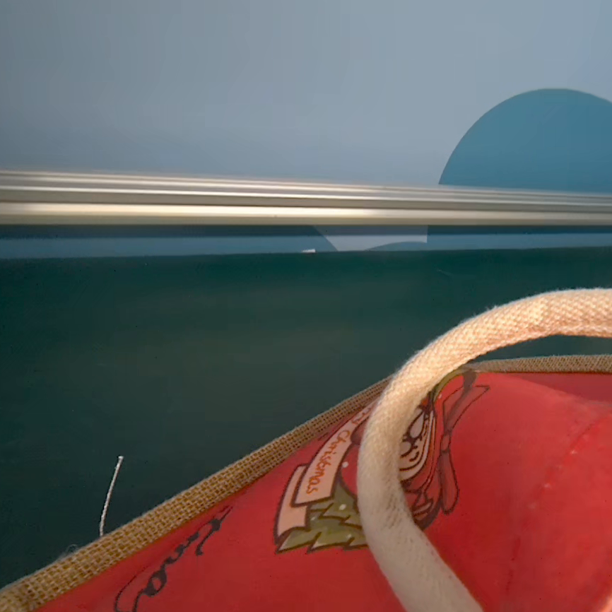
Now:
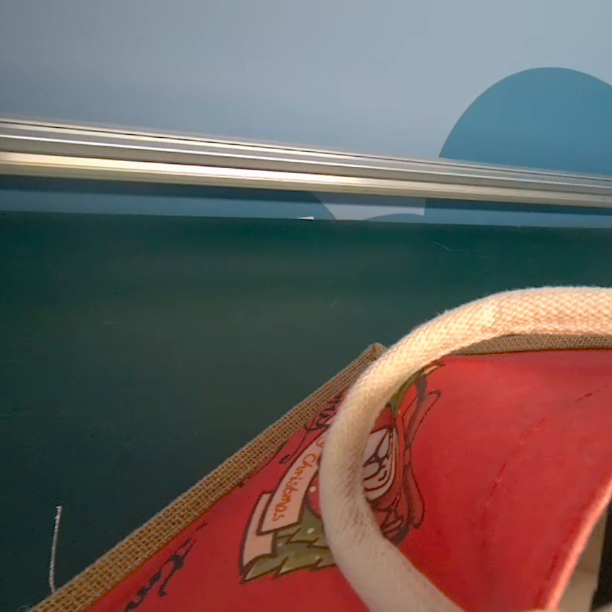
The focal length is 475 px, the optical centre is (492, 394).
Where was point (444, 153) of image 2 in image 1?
[444, 179]
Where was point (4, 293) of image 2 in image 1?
[5, 340]
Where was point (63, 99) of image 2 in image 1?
[65, 148]
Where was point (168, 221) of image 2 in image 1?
[170, 261]
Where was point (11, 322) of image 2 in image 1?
[10, 369]
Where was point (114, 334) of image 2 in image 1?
[110, 377]
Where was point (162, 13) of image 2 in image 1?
[157, 60]
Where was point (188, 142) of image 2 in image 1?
[186, 183]
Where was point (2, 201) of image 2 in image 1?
[8, 250]
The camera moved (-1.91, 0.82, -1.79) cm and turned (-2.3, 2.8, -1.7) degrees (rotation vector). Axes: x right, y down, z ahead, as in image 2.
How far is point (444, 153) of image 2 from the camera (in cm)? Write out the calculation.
In image 1: (444, 179)
Lens distortion: small, but non-square pixels can throw off triangulation
Depth ≈ 58.5 cm
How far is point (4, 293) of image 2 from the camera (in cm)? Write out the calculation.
In image 1: (5, 340)
Lens distortion: small
Corrected for the turn = (5, 340) rotated by (2.3, -2.8, 1.7) degrees = (-46, 301)
Shift in x = -46 - 4 = -50 px
Pixels from centre = -46 - 492 = -538 px
Depth = (focal length × move right - pixels from centre × move ahead) / shift = (475 × (-1.91) - (-538) × (-1.79)) / (-50) = (-907.25 - 963.02) / (-50) = -1870.27 / (-50) = 37.4 cm
